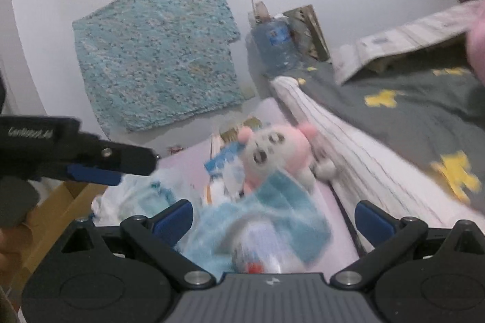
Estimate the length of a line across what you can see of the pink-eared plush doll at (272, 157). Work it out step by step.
Real size ≈ 10.8 cm
Endpoints: (240, 158), (313, 157)
Size in the image = √((313 − 240)² + (158 − 157)²) = 73 px
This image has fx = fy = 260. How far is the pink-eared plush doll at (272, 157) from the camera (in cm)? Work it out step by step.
Depth = focal length × real size / size in the image = 260 × 10.8 / 73 = 38.5 cm
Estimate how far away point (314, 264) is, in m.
0.24
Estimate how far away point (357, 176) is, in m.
0.30
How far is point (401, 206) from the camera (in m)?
0.22
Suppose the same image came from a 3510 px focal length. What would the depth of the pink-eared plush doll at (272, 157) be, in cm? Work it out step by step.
Depth = focal length × real size / size in the image = 3510 × 10.8 / 73 = 519.3 cm
